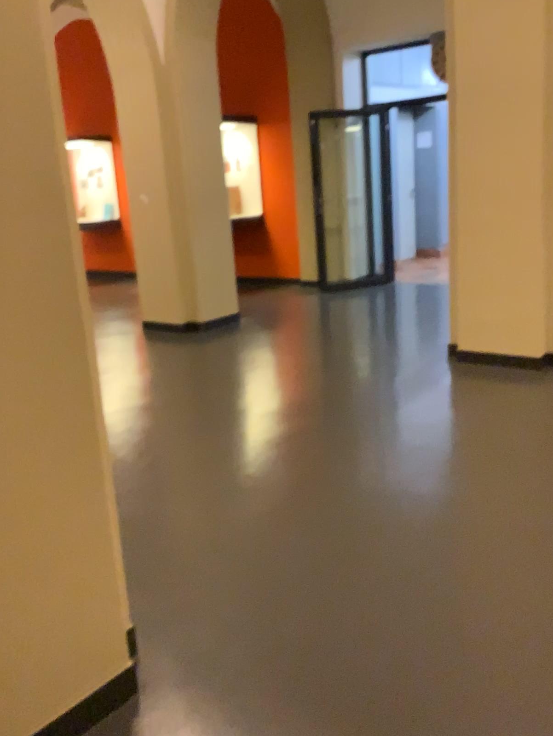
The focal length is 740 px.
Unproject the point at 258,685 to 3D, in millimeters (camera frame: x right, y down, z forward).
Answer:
(-51, 889, 2104)

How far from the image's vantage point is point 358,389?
4851 millimetres

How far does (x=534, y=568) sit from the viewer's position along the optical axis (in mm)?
2598

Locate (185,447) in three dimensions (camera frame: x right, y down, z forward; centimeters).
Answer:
(-49, 43, 399)

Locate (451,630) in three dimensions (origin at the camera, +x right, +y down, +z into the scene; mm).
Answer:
(533, 800, 2292)

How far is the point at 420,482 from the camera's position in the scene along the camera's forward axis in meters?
3.40

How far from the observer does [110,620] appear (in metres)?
2.02

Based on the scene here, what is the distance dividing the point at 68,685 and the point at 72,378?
0.79m

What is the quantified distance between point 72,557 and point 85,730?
466 mm

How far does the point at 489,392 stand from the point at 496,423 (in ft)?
1.97

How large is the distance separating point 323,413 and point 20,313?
289 centimetres

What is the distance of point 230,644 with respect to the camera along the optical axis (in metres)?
2.30

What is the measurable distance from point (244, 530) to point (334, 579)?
53 centimetres

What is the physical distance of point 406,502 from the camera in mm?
3192

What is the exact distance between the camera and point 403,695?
2.03 meters

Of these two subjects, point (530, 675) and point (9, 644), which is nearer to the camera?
point (9, 644)

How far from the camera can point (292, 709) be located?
2.00m

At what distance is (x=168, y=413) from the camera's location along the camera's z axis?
4572mm

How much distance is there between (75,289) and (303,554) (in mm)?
1466
